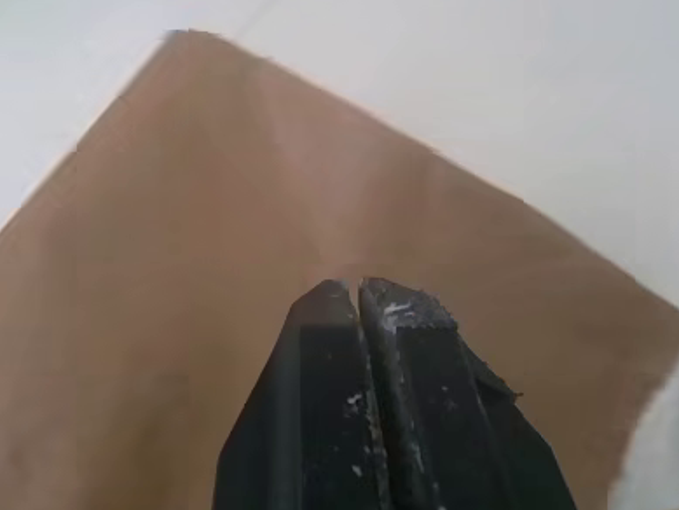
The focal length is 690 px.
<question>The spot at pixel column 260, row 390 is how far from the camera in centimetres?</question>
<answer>7.2 cm</answer>
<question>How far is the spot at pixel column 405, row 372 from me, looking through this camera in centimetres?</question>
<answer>6.8 cm</answer>
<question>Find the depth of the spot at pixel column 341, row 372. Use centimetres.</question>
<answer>7.0 cm</answer>
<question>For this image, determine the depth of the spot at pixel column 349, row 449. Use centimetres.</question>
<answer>6.2 cm</answer>
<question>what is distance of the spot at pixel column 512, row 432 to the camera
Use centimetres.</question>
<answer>6.6 cm</answer>
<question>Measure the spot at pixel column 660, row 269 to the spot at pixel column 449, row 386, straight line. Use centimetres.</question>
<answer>17.2 cm</answer>
